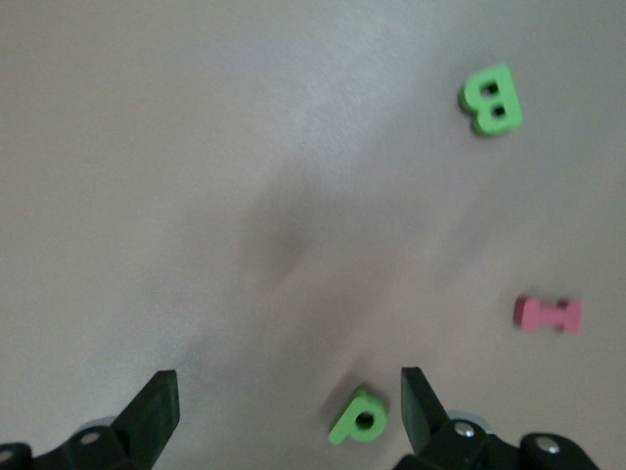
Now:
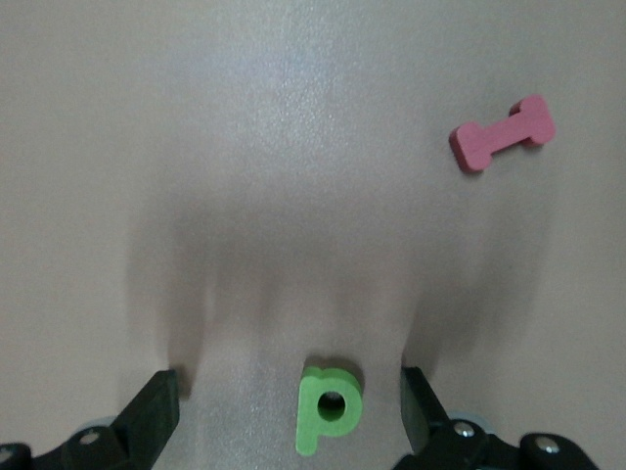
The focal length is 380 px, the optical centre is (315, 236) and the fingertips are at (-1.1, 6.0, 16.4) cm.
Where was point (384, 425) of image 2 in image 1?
[397, 436]
